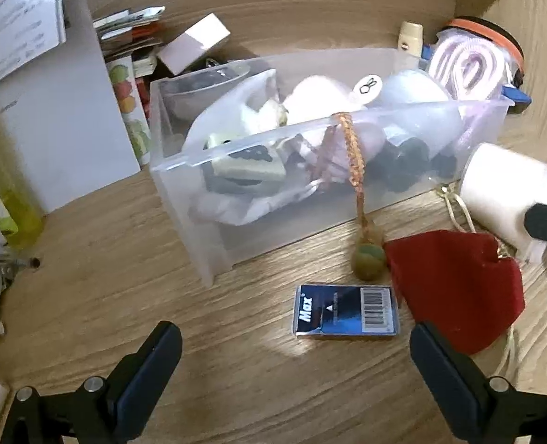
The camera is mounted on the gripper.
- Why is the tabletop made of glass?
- It isn't; it looks like wood.
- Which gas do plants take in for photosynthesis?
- Carbon dioxide
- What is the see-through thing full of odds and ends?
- It's a translucent plastic storage bin.
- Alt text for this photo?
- A gripper reaches over a wooden table toward small items lying beside a cluttered plastic bin.
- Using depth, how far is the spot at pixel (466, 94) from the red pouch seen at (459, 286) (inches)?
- I'd say 6.2 in.
